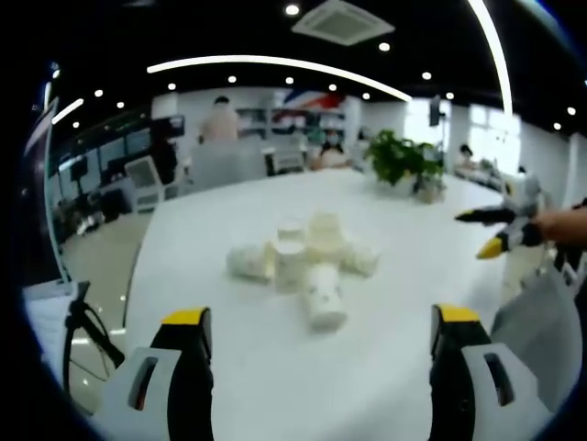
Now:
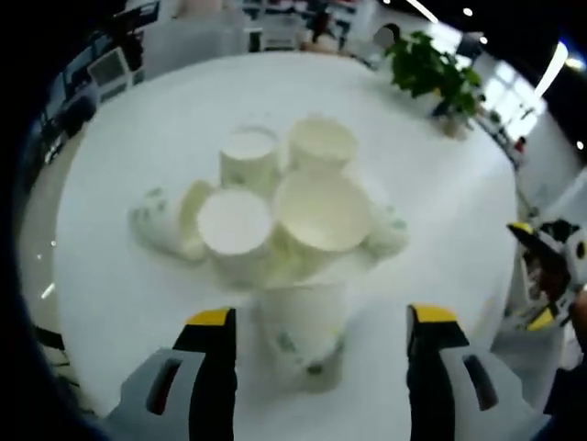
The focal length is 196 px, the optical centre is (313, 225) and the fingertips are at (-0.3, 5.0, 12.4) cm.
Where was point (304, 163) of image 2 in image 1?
[317, 231]
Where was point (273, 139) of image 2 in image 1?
[301, 222]
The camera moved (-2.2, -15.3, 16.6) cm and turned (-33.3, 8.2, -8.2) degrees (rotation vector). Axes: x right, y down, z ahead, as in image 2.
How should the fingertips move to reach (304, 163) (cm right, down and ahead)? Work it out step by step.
Match in image 1: (317, 231)
Lens distortion: small
With the camera's turn undone = (317, 231) rotated by (33.3, -8.2, 8.2) degrees = (295, 103)
Shift in y = 103 − 163 = -60 px
Pixels from centre = 103 − 225 = -122 px
Depth = (focal length × move down − pixels from centre × move ahead) / shift = (196 × (-15.3) − (-122) × 16.6) / (-60) = (-2998.8 − (-2025.2)) / (-60) = -973.6 / (-60) = 16.2 cm
Right of the camera ≈ -0.7 cm
Down from the camera ≈ -5.3 cm
Offset = (right, down, depth) − fingertips = (-0.7, -5.3, 16.2) − (-0.3, 5.0, 12.4) = (-0.4, -10.3, 3.8) cm
Between the fingers? no
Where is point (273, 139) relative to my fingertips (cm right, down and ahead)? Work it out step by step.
Match in image 1: (301, 222)
Lens distortion: too large to triangulate
Depth by eye ≈ 16.3 cm
Right of the camera ≈ -3.6 cm
Down from the camera ≈ -7.8 cm
Offset = (right, down, depth) − fingertips = (-3.6, -7.8, 16.3) − (-0.3, 5.0, 12.4) = (-3.3, -12.8, 3.9) cm
Between the fingers? no
